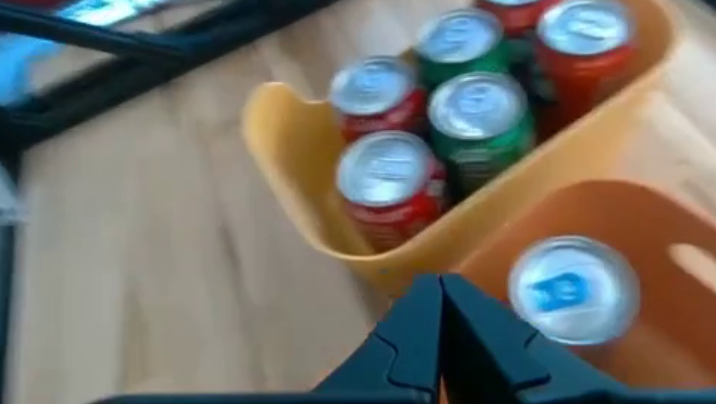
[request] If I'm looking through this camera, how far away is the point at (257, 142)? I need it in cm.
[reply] Close to 34.7 centimeters.
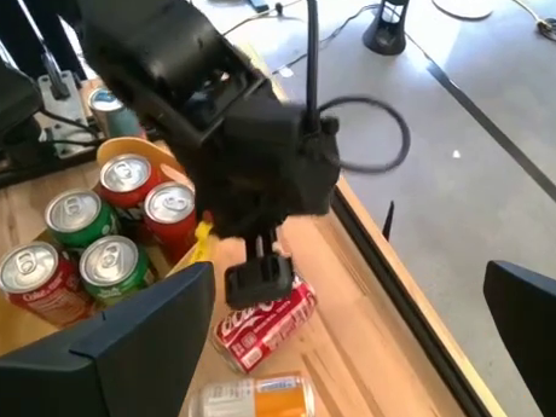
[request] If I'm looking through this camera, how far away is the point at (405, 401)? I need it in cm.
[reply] Close to 44.4 centimeters.
